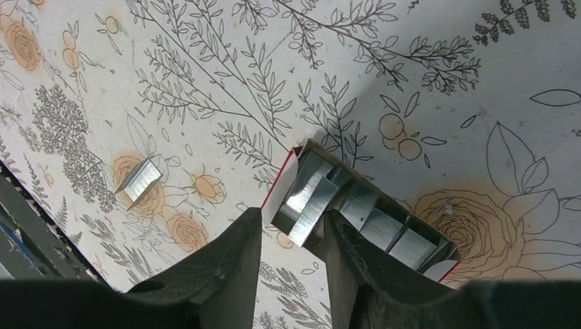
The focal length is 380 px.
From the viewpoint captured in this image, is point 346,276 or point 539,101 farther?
point 539,101

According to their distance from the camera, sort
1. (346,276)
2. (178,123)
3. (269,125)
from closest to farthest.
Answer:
(346,276) < (269,125) < (178,123)

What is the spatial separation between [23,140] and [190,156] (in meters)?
0.154

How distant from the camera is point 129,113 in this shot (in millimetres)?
199

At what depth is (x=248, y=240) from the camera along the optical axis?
10.8 cm

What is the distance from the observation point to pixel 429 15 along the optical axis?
0.117 m

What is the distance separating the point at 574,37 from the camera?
10.2 cm

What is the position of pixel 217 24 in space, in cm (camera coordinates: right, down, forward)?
(-2.9, -5.7, 15.3)

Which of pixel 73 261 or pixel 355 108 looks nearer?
pixel 355 108

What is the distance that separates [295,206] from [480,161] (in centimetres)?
7.1

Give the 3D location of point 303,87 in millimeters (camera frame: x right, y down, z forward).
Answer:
(5, -29, 146)

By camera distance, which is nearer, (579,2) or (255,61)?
(579,2)

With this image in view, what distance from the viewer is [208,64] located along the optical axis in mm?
163

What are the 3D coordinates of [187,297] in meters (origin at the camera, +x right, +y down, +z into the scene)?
(-0.017, 0.022, 0.062)

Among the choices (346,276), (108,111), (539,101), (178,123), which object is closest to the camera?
(346,276)

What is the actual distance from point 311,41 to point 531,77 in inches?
2.81

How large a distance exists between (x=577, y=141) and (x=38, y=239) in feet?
1.180

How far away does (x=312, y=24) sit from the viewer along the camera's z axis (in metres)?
0.135

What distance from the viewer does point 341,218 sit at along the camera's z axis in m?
0.129

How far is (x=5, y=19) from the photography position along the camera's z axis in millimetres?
219

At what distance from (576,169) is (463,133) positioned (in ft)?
0.111

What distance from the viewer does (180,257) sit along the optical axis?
225mm

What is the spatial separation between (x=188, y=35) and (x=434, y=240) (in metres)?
0.129
